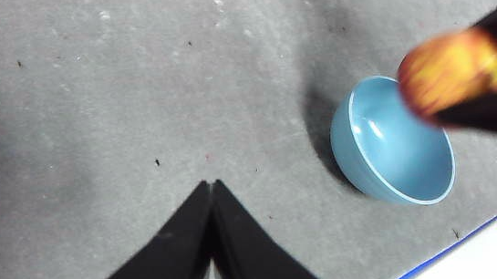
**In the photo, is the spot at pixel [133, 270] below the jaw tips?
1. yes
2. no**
1.

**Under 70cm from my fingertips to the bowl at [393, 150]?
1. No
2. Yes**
2.

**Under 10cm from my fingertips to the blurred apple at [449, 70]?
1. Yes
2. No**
2.

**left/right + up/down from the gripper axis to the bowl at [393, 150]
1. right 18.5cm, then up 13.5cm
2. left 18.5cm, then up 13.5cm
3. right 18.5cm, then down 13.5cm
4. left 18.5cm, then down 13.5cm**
3.

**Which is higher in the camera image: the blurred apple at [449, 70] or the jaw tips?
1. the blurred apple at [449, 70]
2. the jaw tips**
1.

